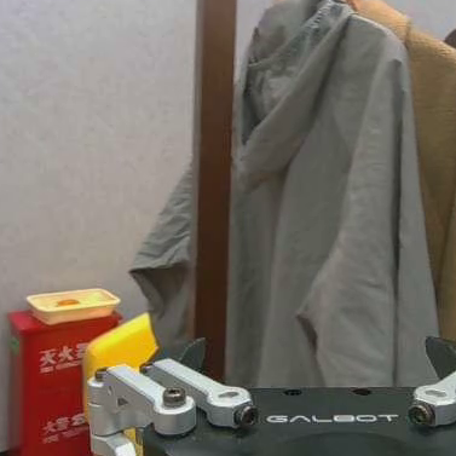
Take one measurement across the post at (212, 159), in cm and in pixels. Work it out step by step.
Actual span ≈ 3.8 cm
Edge pixels: (194, 159), (230, 160)
Span in the image = √((230 - 194)² + (160 - 159)²) = 36 px
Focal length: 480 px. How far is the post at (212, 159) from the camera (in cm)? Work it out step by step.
Distance = focal length · actual span / span in the image = 480 · 3.8 / 36 = 50.7 cm
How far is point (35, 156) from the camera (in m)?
1.767
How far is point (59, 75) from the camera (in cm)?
179.4
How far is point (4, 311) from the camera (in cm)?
173.5
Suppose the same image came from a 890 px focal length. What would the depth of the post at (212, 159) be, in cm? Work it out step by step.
Distance = focal length · actual span / span in the image = 890 · 3.8 / 36 = 93.9 cm
